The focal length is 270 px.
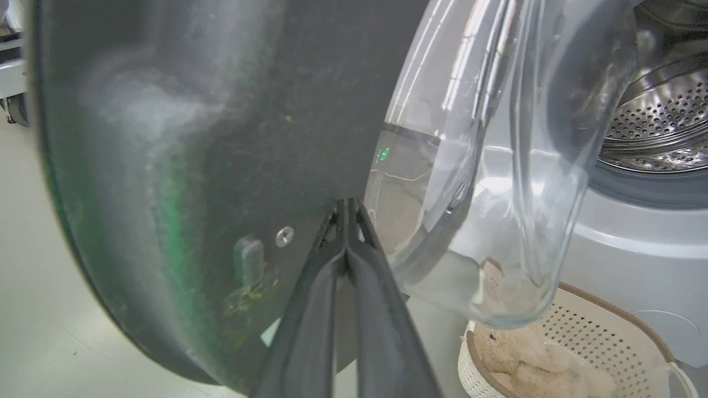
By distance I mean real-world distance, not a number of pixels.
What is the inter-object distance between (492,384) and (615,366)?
294mm

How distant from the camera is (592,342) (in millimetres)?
480

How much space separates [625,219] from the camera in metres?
0.421

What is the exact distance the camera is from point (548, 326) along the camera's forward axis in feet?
1.705

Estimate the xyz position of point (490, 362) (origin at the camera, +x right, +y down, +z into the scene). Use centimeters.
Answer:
(23.6, 29.1, 45.0)

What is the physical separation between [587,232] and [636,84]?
1.369 feet

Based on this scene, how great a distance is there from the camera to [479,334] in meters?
0.471

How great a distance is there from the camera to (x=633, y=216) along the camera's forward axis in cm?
41.3

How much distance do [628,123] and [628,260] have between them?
0.401 metres

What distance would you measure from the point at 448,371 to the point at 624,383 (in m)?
0.296

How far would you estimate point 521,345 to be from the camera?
1.409 feet

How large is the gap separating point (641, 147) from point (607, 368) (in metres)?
0.495

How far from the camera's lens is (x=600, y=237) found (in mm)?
448

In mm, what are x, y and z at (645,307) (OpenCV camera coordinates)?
(536, 210, 459)

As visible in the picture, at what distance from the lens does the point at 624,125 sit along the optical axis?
2.075 ft

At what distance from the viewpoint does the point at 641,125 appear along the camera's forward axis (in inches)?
23.74

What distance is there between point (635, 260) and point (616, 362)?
0.633 ft

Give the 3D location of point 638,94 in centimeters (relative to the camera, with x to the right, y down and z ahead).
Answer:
(66.5, -22.7, 58.7)
